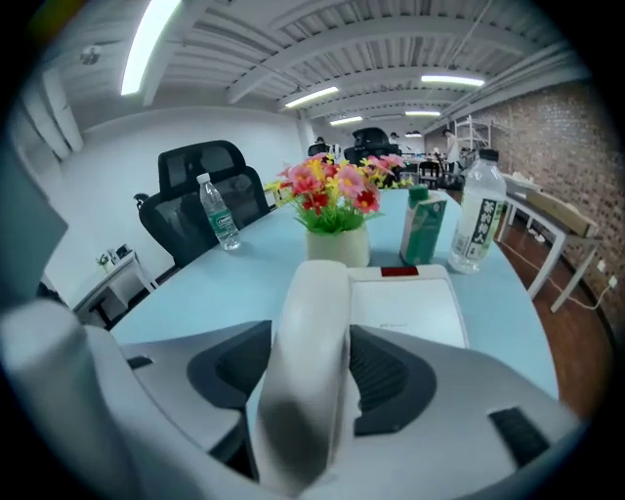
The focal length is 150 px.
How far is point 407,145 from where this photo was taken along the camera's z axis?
355.1cm

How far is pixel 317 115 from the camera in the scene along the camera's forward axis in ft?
11.847

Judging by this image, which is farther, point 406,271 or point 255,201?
point 255,201

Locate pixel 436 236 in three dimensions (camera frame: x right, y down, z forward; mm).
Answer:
(180, -19, 178)

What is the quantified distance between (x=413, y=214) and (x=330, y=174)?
0.422ft

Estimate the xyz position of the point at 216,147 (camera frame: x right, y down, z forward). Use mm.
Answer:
(-366, -388, 438)

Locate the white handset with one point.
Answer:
(311, 401)

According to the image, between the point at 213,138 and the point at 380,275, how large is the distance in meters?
3.253

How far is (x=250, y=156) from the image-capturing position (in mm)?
2636

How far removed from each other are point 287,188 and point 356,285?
0.138 metres

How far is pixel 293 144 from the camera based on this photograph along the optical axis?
11.892 feet

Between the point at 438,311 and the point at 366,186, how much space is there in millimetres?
144

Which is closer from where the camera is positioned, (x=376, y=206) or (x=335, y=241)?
(x=376, y=206)

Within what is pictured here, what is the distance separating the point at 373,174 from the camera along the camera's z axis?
0.480ft

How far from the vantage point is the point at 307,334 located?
90 mm

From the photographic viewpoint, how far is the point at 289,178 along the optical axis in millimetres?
164

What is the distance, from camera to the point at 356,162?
107.9 cm

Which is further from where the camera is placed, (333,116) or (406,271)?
(333,116)
